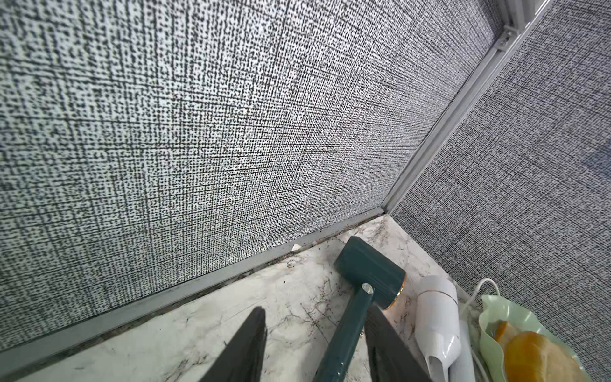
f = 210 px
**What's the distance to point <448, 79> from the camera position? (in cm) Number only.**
43.7

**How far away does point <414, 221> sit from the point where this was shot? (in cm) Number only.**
63.5

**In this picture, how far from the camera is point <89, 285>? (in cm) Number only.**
22.3

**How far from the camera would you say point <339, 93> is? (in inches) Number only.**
11.1

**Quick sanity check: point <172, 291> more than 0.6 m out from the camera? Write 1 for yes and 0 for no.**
0

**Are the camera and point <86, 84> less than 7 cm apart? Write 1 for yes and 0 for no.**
0

